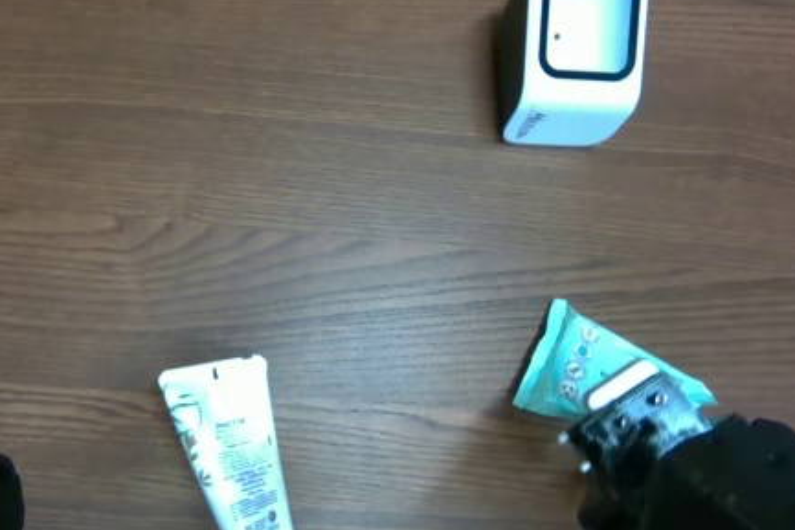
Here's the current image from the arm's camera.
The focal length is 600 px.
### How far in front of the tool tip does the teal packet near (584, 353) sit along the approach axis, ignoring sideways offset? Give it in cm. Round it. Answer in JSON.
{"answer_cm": 28}

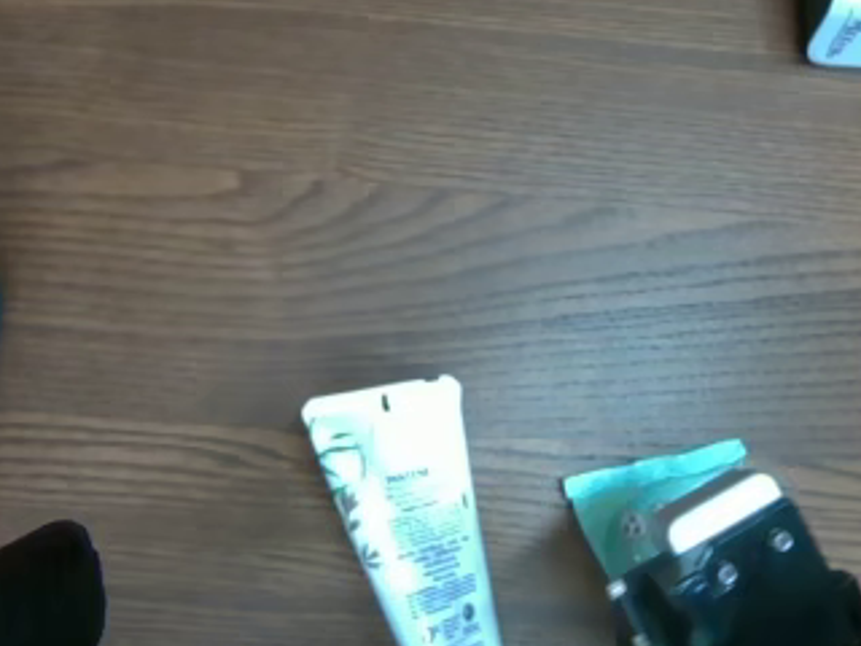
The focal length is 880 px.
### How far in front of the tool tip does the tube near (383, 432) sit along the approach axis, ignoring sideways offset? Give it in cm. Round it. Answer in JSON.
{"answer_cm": 24}

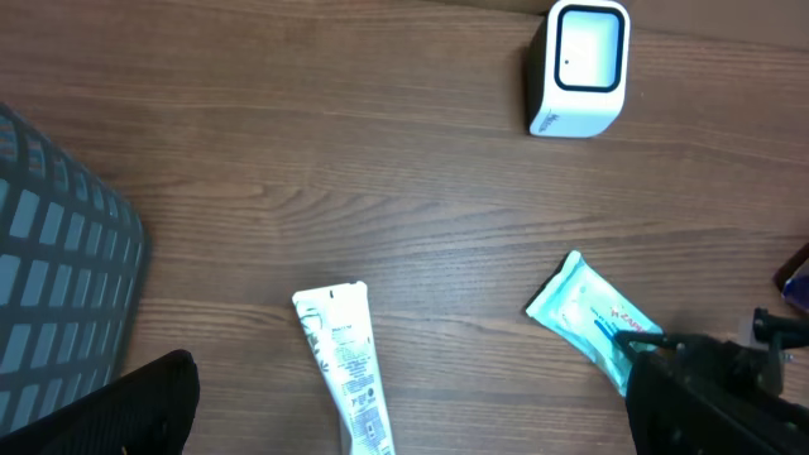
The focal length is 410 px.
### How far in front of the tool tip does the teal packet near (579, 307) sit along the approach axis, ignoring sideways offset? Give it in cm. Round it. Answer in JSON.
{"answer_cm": 27}

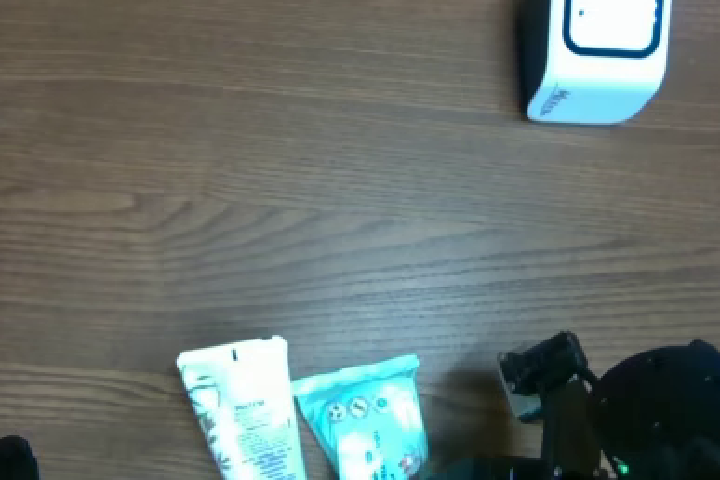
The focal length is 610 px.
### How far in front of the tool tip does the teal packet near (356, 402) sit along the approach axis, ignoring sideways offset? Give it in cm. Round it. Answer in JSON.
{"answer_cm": 24}

